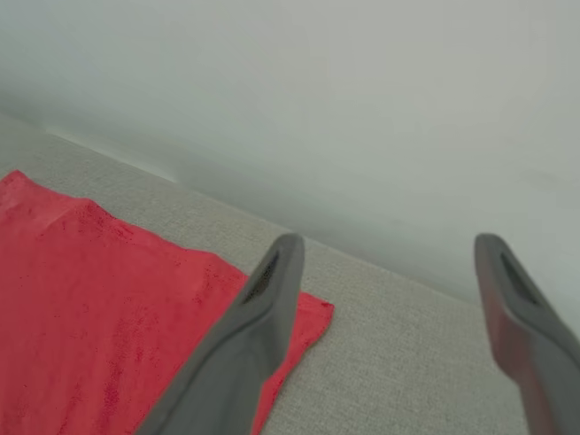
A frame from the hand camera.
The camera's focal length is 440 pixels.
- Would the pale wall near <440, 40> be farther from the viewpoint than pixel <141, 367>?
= yes
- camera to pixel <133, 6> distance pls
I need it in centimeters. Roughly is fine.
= 58
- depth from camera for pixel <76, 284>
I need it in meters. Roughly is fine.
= 0.39
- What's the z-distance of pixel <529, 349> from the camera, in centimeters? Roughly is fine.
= 7
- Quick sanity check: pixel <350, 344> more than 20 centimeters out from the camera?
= yes
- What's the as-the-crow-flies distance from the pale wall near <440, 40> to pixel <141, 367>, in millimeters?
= 396
